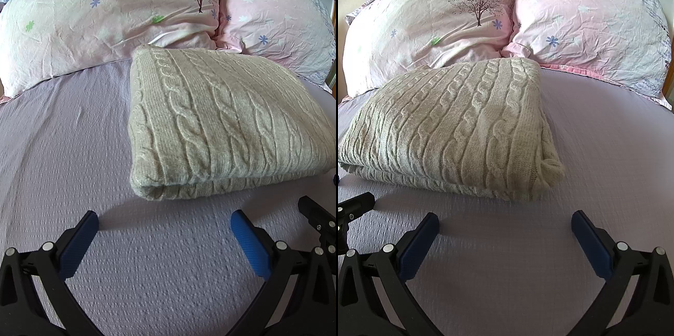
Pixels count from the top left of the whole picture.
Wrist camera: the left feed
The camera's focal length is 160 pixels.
nearer the camera, the point at (227, 226) or the lilac bed sheet at (49, 154):
point at (227, 226)
the lilac bed sheet at (49, 154) distance from the point at (227, 226) (millimeters):
178
which farther the point at (194, 52) or the point at (237, 243):
point at (194, 52)
range to the point at (118, 84) (millimeters):
190
